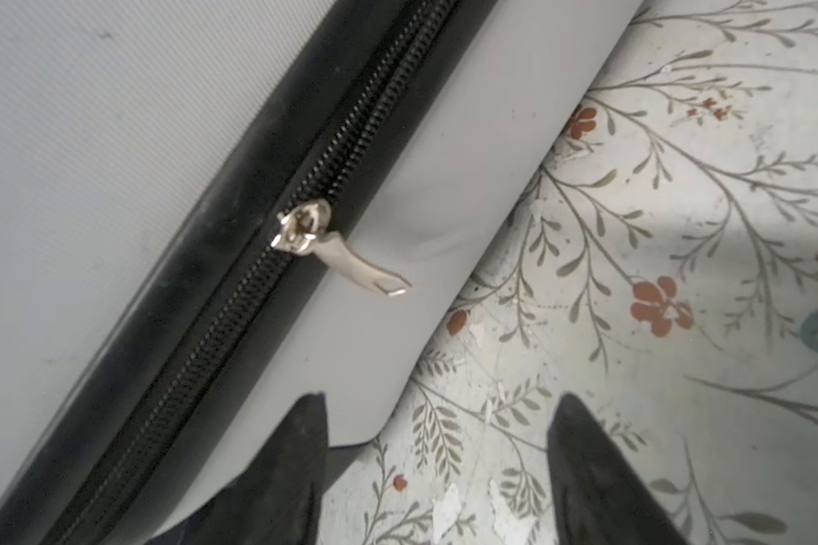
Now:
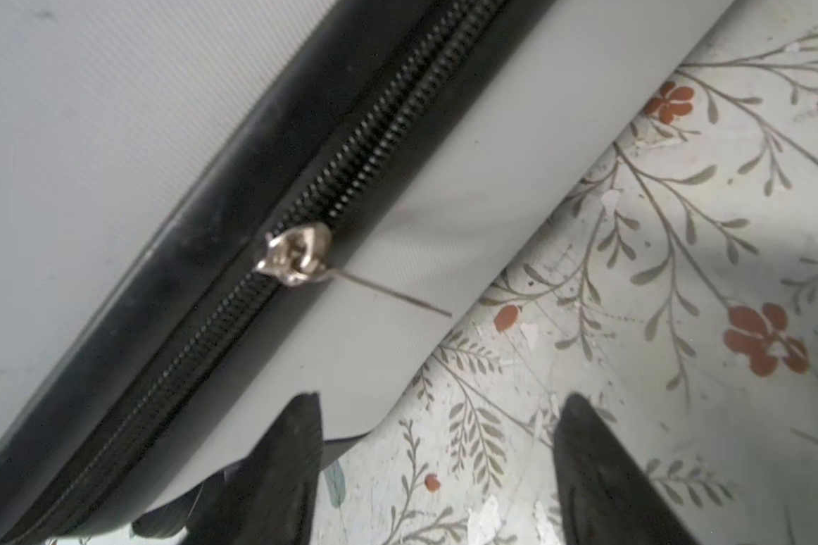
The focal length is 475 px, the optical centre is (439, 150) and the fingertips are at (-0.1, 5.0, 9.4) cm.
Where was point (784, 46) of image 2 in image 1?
[660, 68]
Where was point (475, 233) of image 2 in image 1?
[440, 235]
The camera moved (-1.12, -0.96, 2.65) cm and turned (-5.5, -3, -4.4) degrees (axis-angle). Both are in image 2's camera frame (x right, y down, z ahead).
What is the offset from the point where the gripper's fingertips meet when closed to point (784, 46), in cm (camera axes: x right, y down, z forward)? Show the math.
Same point in image 1: (660, 68)
Lens distortion: small
With the camera's turn undone = (660, 68) rotated by (5.5, 3, 4.4) degrees = (704, 36)
Shift in x = 704 - 784 = -80 px
Pixels from centre = 704 - 439 = 265 px
Depth = (focal length * move right - pixels from centre * move ahead) / shift = (475 * (-1.12) - 265 * 2.65) / (-80) = (-532 - 702.25) / (-80) = -1234.25 / (-80) = 15.4 cm
Right of the camera ~ 11.3 cm
Down from the camera ~ -3.2 cm
Offset = (right, down, depth) - fingertips = (11.3, -3.2, 15.4) - (-0.1, 5.0, 9.4) = (11.4, -8.2, 6.0) cm
Would the fingertips close on that exact spot? no
